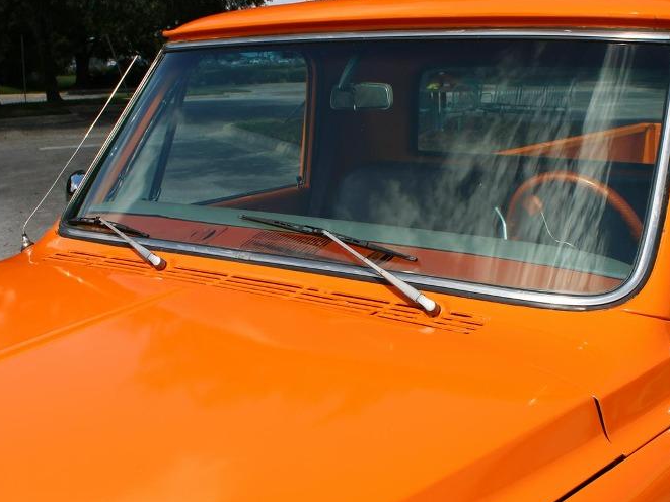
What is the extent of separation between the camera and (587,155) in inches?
88.4

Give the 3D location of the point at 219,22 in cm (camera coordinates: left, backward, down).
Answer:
(32, -300, -63)

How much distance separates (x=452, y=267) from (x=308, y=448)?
78 centimetres

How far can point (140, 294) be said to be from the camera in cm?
237

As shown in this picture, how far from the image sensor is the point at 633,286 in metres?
2.06

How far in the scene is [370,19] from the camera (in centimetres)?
261

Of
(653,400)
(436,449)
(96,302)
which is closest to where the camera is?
(436,449)

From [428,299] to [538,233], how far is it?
29 cm

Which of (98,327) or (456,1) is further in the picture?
(456,1)

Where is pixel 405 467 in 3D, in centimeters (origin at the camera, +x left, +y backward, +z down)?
(-11, -156, 32)

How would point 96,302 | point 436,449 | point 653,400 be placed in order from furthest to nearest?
point 96,302 → point 653,400 → point 436,449

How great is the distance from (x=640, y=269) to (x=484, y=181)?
1.47 feet

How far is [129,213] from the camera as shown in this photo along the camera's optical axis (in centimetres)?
288

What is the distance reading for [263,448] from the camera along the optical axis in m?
1.60

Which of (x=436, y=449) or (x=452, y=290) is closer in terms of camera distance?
(x=436, y=449)

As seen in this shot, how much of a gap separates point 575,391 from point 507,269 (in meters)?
0.44

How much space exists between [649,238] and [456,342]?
0.46 metres

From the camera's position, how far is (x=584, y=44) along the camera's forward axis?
7.53ft

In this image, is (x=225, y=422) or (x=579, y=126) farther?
(x=579, y=126)

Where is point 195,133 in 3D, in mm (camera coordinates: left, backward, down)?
(391, -3024, -330)

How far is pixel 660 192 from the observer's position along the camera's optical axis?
2.13 meters

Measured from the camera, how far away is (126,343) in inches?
80.3

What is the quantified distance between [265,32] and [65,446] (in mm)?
1517
